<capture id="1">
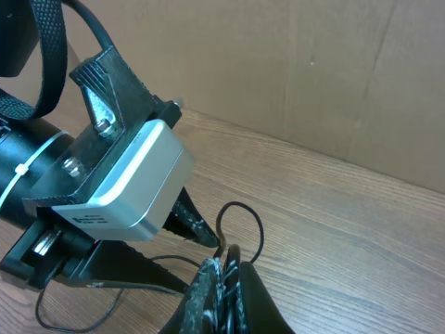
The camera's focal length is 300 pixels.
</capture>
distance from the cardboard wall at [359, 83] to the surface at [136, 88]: 46 centimetres
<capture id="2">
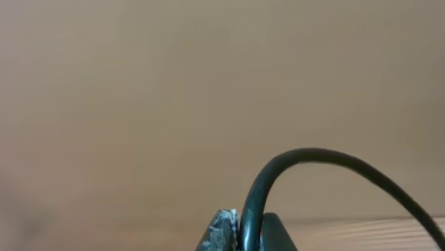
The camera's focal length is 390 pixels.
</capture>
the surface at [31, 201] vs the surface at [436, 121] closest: The surface at [436, 121]
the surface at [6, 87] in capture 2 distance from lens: 73 centimetres
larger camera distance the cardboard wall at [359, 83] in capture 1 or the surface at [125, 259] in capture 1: The cardboard wall at [359, 83] in capture 1
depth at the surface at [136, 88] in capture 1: 13 centimetres
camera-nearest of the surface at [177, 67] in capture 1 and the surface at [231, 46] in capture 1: The surface at [231, 46] in capture 1
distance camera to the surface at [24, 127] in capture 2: 83 centimetres
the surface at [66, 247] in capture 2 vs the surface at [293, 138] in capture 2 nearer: The surface at [293, 138] in capture 2
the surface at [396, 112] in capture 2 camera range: 48 centimetres
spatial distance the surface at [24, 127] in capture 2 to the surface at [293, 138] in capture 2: 56 centimetres
